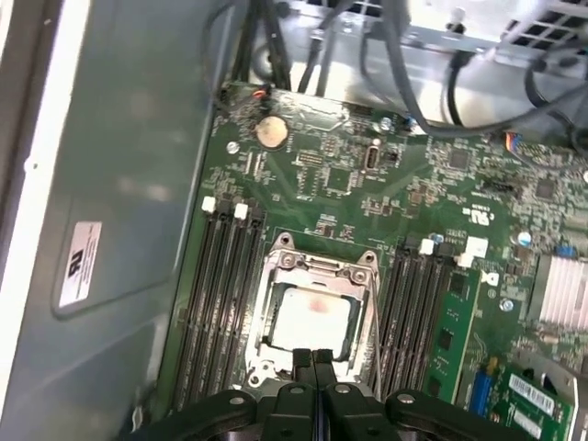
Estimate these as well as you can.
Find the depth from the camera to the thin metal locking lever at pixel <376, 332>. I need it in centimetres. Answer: 23.4 centimetres
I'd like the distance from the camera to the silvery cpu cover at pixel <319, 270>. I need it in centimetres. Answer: 23.1 centimetres
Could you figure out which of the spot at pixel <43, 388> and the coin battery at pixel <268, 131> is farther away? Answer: the coin battery at pixel <268, 131>
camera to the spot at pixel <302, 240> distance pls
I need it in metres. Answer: 0.237 metres
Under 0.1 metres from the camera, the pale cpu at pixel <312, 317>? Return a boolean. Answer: false
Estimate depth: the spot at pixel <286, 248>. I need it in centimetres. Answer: 23.5 centimetres
